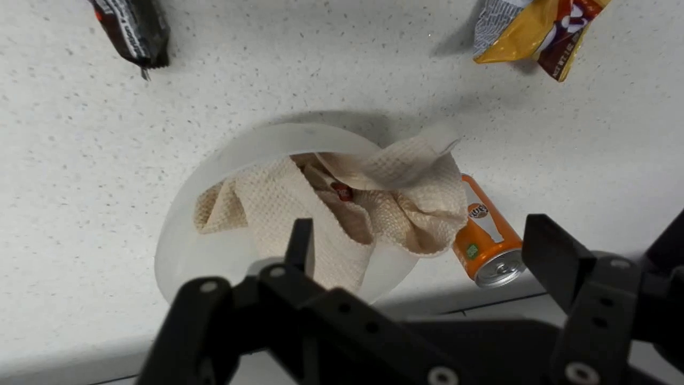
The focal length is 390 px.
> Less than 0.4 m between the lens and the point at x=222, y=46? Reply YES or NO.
YES
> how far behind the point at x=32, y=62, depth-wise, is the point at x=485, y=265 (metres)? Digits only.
0.100
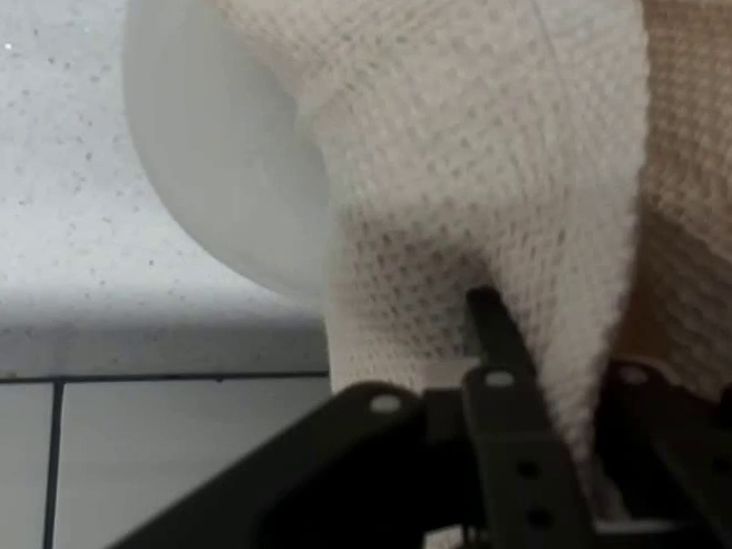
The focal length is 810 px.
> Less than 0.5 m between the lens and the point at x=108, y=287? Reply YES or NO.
YES
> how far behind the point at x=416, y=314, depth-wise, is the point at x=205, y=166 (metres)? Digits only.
0.032
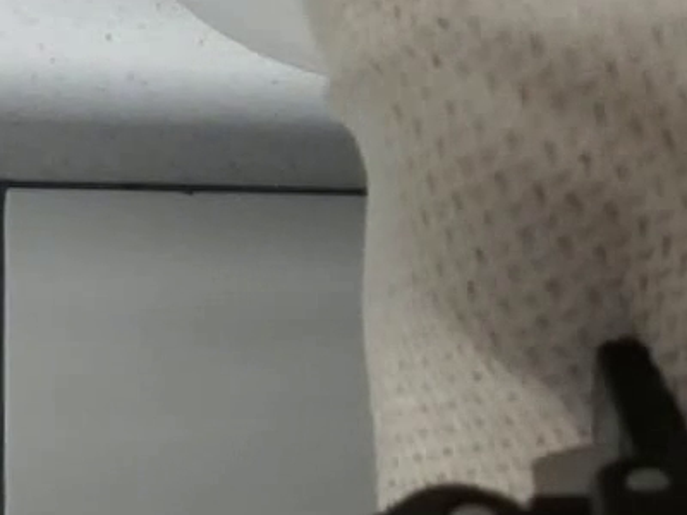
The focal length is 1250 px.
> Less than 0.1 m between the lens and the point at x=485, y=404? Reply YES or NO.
NO
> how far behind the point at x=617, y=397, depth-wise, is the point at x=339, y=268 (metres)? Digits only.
0.447
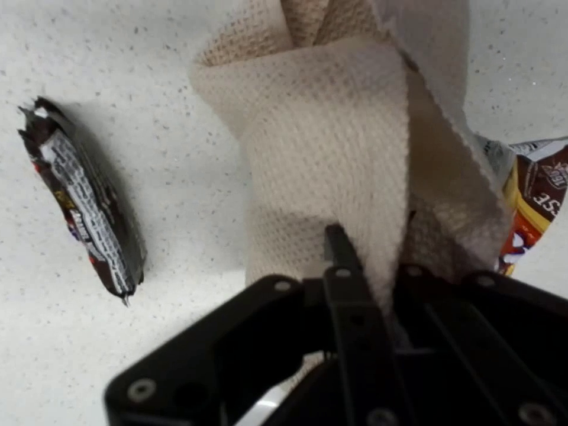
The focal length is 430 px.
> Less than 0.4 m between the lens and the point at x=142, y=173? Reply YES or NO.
YES
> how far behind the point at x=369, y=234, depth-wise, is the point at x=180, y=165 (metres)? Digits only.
0.118
